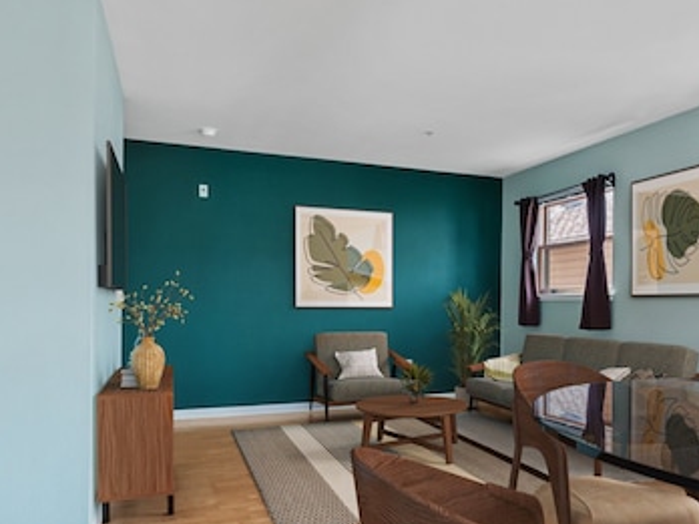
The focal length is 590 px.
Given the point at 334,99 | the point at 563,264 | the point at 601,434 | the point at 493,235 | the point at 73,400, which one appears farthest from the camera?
the point at 493,235

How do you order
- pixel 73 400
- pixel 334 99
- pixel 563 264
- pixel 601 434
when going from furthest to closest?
pixel 563 264 > pixel 334 99 > pixel 73 400 > pixel 601 434

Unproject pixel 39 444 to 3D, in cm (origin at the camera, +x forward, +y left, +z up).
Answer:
(268, 131, -80)

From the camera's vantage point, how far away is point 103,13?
3250 millimetres

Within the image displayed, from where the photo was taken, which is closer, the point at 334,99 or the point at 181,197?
the point at 334,99

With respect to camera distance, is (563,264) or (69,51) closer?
(69,51)

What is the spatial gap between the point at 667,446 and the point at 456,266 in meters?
5.54

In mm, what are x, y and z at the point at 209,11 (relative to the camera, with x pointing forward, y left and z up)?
(3181, 672, 1245)

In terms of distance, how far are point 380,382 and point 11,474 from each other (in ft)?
10.0

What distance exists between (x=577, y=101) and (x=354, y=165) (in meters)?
2.67

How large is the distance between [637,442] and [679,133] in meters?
3.86

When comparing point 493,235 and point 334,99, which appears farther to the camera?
point 493,235

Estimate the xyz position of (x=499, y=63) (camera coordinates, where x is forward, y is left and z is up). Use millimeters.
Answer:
(3551, -917, 1191)

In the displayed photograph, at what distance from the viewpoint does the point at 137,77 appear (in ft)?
13.6

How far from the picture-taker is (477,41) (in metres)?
3.27

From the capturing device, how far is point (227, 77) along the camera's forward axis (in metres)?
4.08

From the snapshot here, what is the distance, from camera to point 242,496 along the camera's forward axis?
3303 mm

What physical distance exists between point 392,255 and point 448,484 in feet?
17.1

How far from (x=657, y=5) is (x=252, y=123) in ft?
10.7

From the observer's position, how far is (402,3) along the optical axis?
293 centimetres

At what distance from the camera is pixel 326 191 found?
20.2 ft

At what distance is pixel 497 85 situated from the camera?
3917mm

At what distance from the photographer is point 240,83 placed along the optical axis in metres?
4.18
